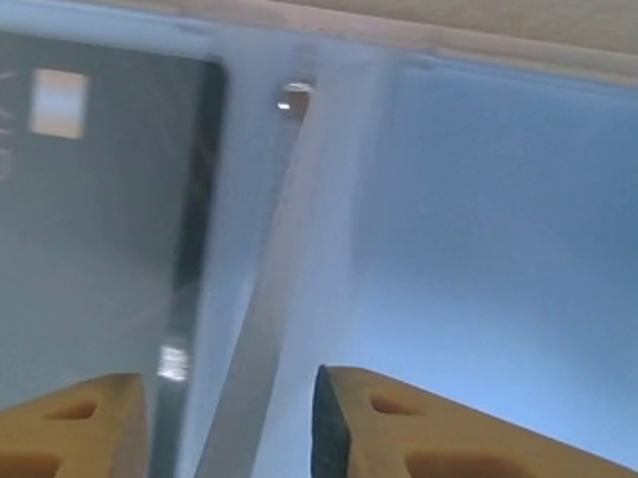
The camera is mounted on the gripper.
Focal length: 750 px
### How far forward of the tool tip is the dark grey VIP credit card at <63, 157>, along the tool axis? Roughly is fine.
2 inches

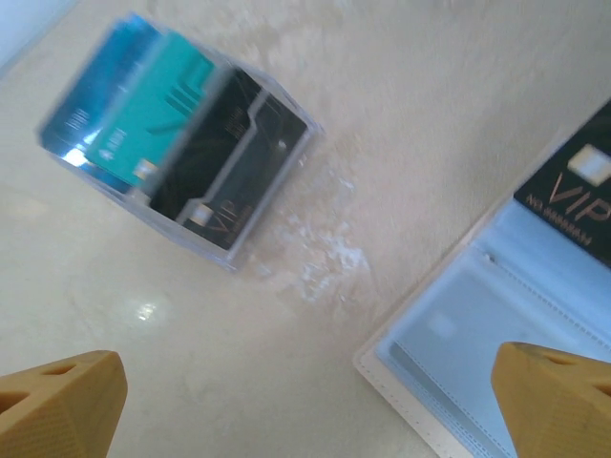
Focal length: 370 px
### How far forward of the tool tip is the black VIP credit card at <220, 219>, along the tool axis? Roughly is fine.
5 inches

